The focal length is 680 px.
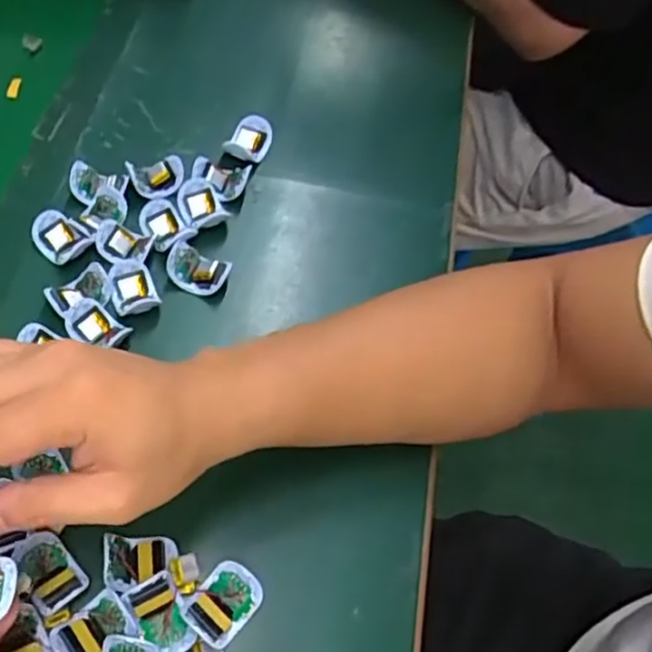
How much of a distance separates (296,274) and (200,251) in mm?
71

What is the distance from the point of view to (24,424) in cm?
24.5

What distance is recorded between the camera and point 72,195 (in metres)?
0.491

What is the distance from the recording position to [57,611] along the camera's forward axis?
31.9 cm

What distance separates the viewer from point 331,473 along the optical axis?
415 millimetres

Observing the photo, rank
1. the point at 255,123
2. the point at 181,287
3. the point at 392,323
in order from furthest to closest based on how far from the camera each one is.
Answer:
the point at 255,123, the point at 181,287, the point at 392,323

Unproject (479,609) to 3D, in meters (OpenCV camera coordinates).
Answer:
(0.109, 0.217, 0.530)

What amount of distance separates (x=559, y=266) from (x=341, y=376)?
0.151 m

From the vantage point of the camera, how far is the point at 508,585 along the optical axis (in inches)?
21.36

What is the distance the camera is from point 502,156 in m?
0.857

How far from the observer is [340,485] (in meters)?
0.414

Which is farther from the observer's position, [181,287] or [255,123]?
[255,123]

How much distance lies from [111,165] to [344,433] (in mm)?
290

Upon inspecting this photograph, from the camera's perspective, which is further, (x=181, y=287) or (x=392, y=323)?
(x=181, y=287)

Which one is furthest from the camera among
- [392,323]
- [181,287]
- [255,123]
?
[255,123]

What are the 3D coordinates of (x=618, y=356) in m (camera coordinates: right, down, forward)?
(0.145, 0.020, 0.398)

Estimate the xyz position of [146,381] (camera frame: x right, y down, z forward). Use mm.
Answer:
(-80, 25, 286)

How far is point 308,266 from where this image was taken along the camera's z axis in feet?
1.650

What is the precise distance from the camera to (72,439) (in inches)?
10.02

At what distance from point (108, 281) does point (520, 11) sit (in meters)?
0.451

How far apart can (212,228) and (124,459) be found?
265 millimetres

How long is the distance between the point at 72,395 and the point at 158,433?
41 mm
